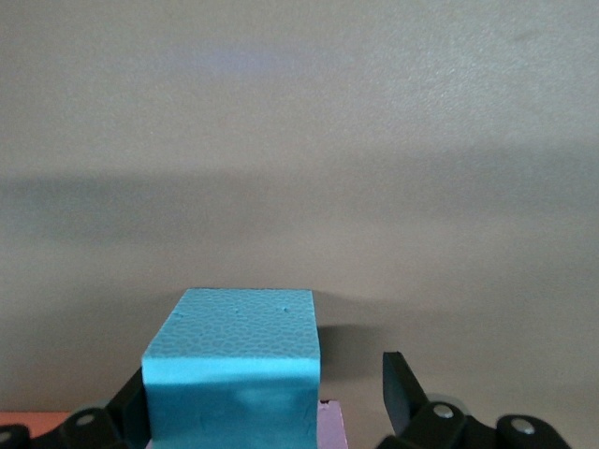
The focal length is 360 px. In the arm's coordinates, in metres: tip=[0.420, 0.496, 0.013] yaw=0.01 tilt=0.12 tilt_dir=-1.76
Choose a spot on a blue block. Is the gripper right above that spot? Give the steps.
Blue block: at (231, 362)
Going straight down, the gripper lands at: (277, 357)
Error right in the image ≈ -0.012 m
Error up in the image ≈ 0.026 m
Image right, in the arm's axes = (cos(yaw), sin(yaw)) = (cos(0.01), sin(0.01)) = (1.000, 0.010)
Image up, in the arm's axes = (-sin(yaw), cos(yaw)) = (-0.010, 1.000)
Move = error right × image right + error up × image up = -0.012 × (1.000, 0.010) + 0.026 × (-0.010, 1.000) = (-0.012, 0.026) m
Target = tip + move = (0.420, 0.496) + (-0.012, 0.026) = (0.408, 0.522) m
Length of the move = √((-0.012)² + 0.026²) = 0.029 m
Lined up (within 0.02 m)? 0.029 ≥ 0.02, so no
